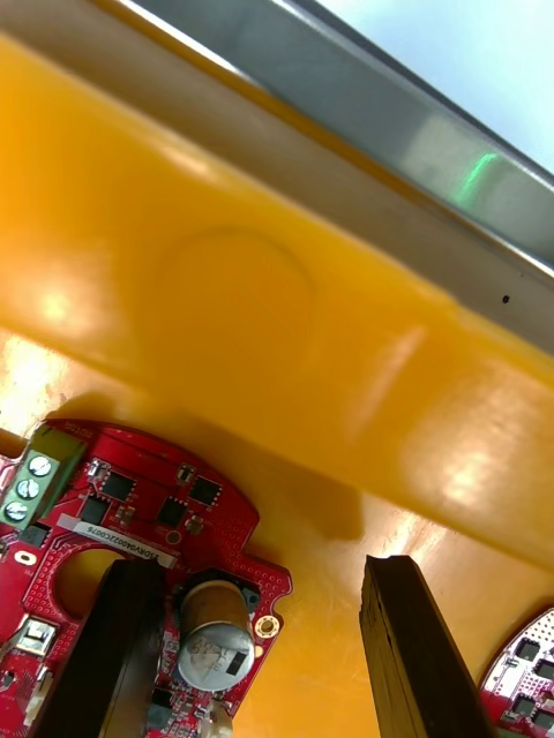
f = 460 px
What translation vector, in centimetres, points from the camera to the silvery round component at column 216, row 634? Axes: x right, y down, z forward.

(-1.1, 5.9, 9.6)

